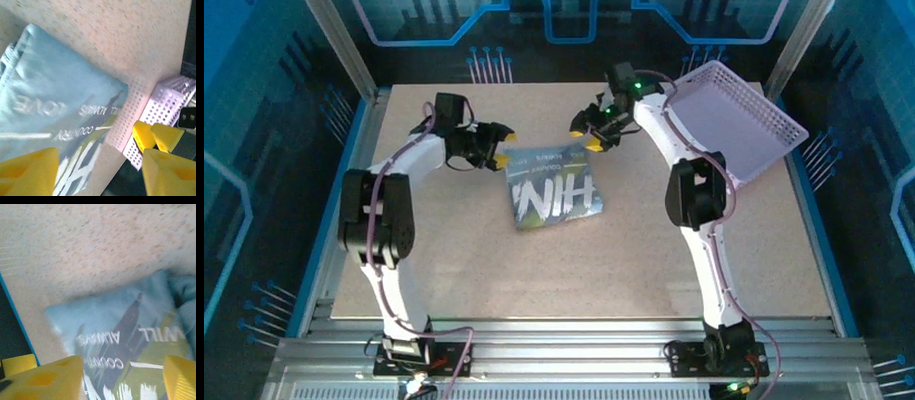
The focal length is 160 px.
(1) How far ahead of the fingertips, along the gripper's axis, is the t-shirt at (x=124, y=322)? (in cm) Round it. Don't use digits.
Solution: seven centimetres
